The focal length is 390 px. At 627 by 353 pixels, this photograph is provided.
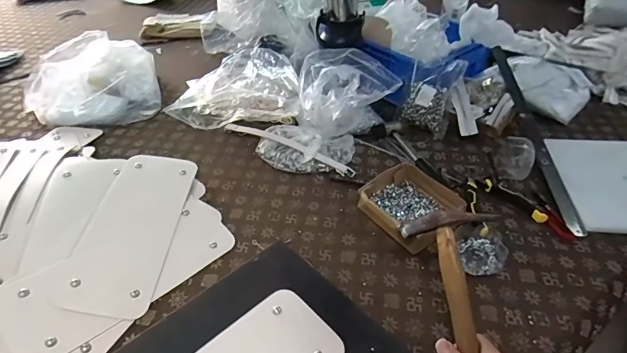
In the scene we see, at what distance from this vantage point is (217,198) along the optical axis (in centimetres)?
69.9

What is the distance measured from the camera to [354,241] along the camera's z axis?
61.7 cm

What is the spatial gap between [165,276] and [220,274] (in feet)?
0.26

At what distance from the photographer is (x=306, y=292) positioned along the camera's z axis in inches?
21.07

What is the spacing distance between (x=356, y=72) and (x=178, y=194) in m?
0.41

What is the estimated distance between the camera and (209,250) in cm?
60.6

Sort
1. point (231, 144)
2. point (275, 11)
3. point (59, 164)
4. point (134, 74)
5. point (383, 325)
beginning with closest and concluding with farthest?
point (383, 325) → point (59, 164) → point (231, 144) → point (134, 74) → point (275, 11)

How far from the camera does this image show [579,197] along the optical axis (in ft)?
2.34

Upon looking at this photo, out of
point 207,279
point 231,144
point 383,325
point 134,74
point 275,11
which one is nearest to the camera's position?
point 383,325

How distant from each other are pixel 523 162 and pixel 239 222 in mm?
516

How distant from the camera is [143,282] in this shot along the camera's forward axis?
555mm

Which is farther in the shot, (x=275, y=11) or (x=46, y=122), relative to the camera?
(x=275, y=11)

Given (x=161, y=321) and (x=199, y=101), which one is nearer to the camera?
(x=161, y=321)

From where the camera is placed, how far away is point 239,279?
550 mm

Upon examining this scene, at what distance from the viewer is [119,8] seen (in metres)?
1.44

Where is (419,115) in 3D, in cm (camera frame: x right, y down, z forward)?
(22.0, -12.6, 81.5)

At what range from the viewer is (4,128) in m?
0.86

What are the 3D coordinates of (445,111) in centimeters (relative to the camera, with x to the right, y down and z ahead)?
(27.4, -13.3, 81.3)

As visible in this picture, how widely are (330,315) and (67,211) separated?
43.1 centimetres

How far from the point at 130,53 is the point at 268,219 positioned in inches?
23.70

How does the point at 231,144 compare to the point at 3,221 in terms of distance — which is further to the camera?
the point at 231,144

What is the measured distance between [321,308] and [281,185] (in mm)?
261

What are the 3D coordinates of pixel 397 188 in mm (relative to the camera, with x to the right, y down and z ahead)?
(149, 21, 698)
